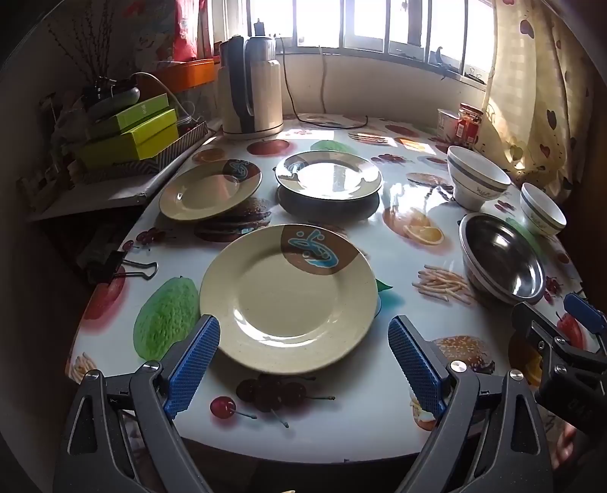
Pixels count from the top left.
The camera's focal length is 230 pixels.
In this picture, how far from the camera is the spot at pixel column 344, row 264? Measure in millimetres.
208 mm
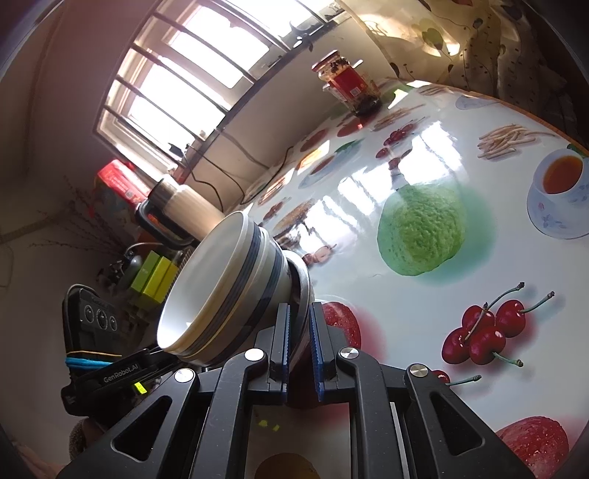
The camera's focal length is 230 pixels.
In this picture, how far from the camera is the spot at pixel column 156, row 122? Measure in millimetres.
632 mm
